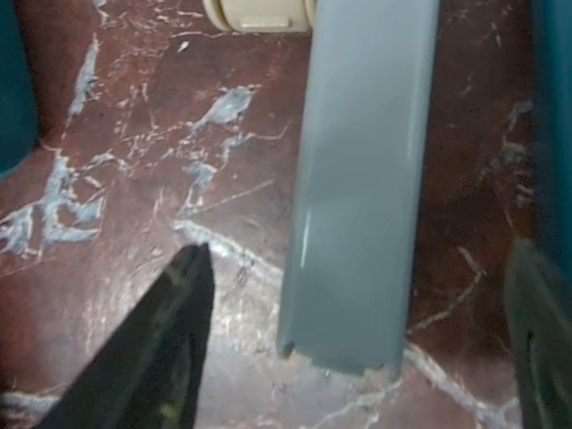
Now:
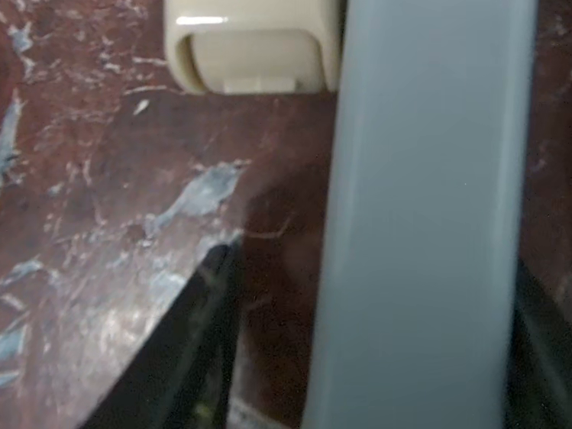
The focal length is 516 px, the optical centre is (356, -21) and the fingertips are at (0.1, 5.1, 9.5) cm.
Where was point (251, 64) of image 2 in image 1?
[260, 7]
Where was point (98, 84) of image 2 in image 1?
[153, 30]
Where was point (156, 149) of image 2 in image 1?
[194, 76]
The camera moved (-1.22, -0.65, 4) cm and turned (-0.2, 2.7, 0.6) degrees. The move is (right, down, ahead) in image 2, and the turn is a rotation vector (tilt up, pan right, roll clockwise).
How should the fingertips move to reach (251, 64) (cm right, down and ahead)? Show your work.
Match in image 1: (260, 7)
Lens distortion: small
With the camera's turn undone = (260, 7) rotated by (0.2, -2.7, -0.6) degrees = (235, 7)
Disparity in y = 7 - 64 = -57 px
Pixels from centre = 7 - (-21) = 28 px
Depth = (focal length × move down - pixels from centre × move ahead) / disparity = (516 × (-0.65) - 28 × 4) / (-57) = (-335.4 - 112) / (-57) = -447.4 / (-57) = 7.8 cm
Right of the camera = (x - centre x) × depth / focal length = (251 - 356) × 7.8 / 516 = -1.6 cm
Down from the camera = (y - centre y) × depth / focal length = (64 - (-21)) × 7.8 / 516 = 1.3 cm
Offset = (right, down, depth) - fingertips = (-1.6, 1.3, 7.8) - (0.1, 5.1, 9.5) = (-1.7, -3.8, -1.7) cm
Between the fingers? no
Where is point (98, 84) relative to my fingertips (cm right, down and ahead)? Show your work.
Match in image 1: (153, 30)
Lens distortion: small
With the camera's turn undone = (153, 30) rotated by (0.2, -2.7, -0.6) degrees = (125, 31)
Disparity in y = 31 - 84 = -53 px
Pixels from centre = 31 - (-21) = 52 px
Depth = (focal length × move down - pixels from centre × move ahead) / disparity = (516 × (-0.65) - 52 × 4) / (-53) = (-335.4 - 208) / (-53) = -543.4 / (-53) = 10.3 cm
Right of the camera ≈ -5.2 cm
Down from the camera ≈ 1.9 cm
Offset = (right, down, depth) - fingertips = (-5.2, 1.9, 10.3) - (0.1, 5.1, 9.5) = (-5.3, -3.2, 0.8) cm
Between the fingers? no
